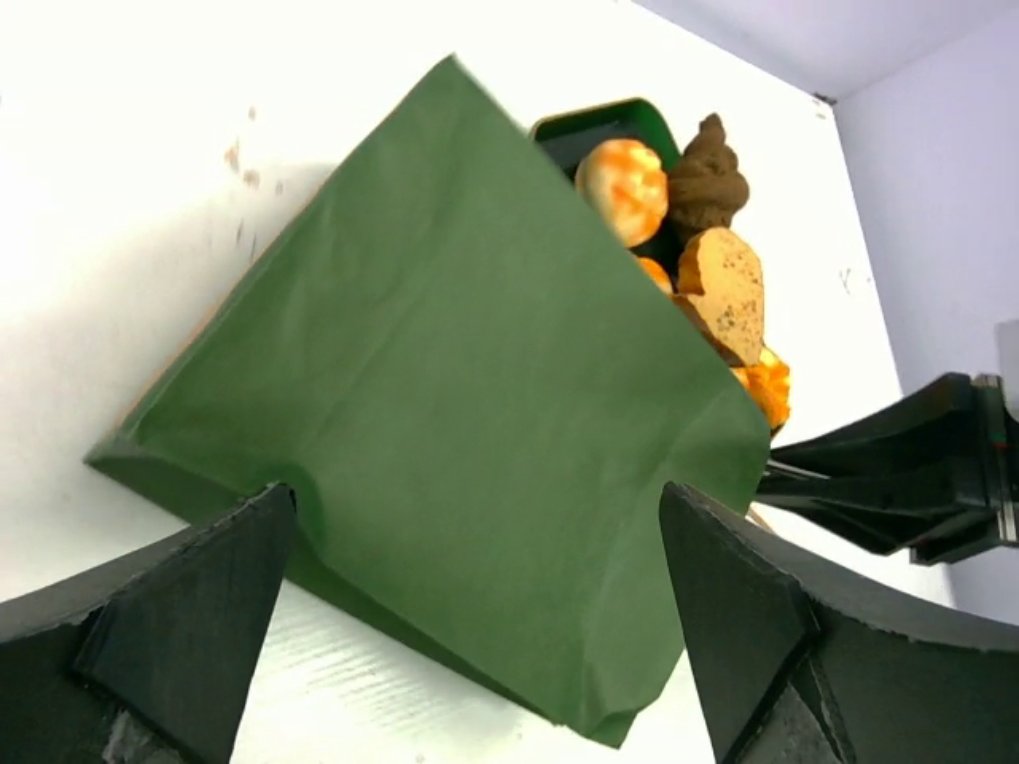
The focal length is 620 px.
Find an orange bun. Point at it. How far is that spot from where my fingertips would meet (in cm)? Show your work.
Where the fingertips would meet: at (485, 489), depth ≈ 14.8 cm
Orange bun: at (624, 185), depth ≈ 44.4 cm
Ahead = object depth - fingertip depth = 44.4 - 14.8 = 29.6 cm
Right of the fingertips ≈ 8.4 cm
Down from the fingertips ≈ -16.9 cm
Distance = √(ahead² + right² + down²) = √(29.6² + 8.4² + (-16.9)²) = 35.1 cm
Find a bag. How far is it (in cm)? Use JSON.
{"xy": [462, 398], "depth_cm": 24.6}
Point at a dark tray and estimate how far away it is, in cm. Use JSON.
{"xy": [613, 116], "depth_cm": 51.4}
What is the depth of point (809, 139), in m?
0.779
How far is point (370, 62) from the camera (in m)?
0.383
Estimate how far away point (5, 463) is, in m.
0.238
